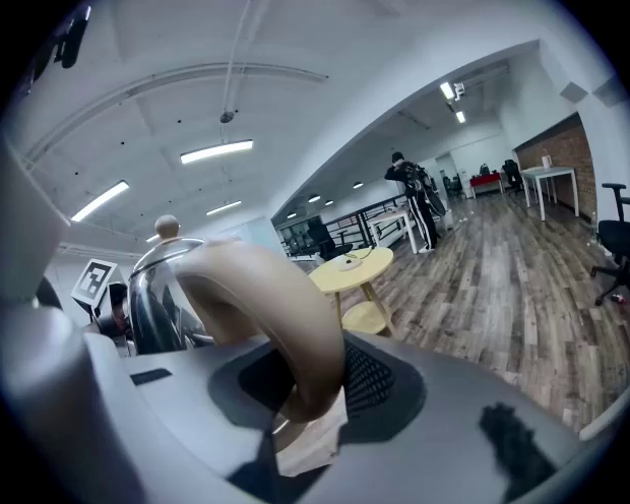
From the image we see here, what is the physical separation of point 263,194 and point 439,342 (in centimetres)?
654.9

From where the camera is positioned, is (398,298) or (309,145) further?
(309,145)

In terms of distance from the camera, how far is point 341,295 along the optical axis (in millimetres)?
2156

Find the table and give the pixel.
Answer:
(351, 274)

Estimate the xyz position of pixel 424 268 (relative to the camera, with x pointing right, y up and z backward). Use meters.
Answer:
(1.451, -0.223, -1.769)

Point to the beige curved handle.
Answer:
(273, 308)

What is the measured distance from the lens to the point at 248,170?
14.990 feet

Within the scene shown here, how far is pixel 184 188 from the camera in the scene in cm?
373.0

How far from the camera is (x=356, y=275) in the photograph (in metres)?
0.786

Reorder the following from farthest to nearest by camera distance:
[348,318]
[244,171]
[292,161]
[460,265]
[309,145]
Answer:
[244,171], [292,161], [309,145], [460,265], [348,318]

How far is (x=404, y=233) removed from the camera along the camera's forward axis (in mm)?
3409

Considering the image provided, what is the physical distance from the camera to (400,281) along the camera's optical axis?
176.9cm

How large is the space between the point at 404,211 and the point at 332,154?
5.453 ft

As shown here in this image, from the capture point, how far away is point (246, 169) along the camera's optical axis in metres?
4.437

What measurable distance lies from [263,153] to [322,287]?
4582mm

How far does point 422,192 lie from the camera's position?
6.387ft

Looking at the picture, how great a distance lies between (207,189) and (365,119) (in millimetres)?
5199

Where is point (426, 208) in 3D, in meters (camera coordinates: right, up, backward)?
(1.764, 0.694, -2.064)

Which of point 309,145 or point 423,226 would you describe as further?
point 309,145
